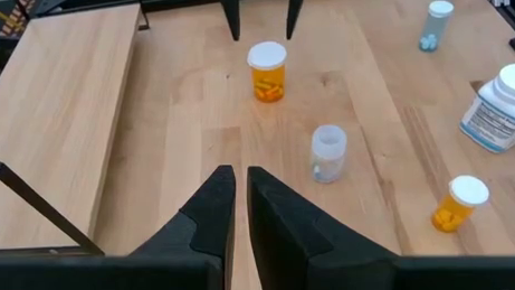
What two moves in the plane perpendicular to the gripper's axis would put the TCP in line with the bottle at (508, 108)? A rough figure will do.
Right: 0.27 meters, down: 0.04 meters
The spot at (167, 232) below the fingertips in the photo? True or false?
True
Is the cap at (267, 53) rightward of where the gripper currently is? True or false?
True
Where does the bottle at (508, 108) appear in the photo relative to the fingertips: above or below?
Above
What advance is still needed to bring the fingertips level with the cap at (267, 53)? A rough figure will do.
0.34 meters
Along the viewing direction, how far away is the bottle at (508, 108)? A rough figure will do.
0.33 meters
